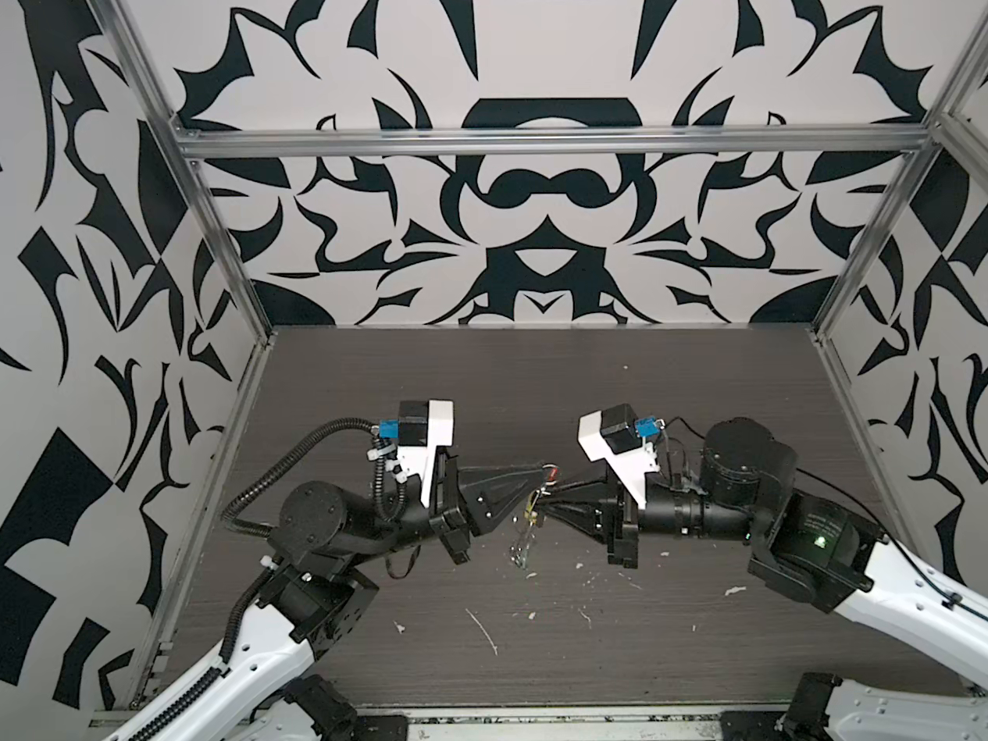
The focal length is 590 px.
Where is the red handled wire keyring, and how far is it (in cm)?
(566, 575), 89.7 cm
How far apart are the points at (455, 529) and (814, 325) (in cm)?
105.2
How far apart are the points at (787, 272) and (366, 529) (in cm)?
102.9
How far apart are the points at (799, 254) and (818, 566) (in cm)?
85.6
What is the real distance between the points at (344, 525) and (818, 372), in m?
1.05
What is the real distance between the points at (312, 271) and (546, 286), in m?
0.46
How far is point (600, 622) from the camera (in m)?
0.86
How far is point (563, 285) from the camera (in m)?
1.18
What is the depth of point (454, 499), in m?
0.51
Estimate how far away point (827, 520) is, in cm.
48.8
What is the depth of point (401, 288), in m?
1.20
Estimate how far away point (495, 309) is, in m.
1.24
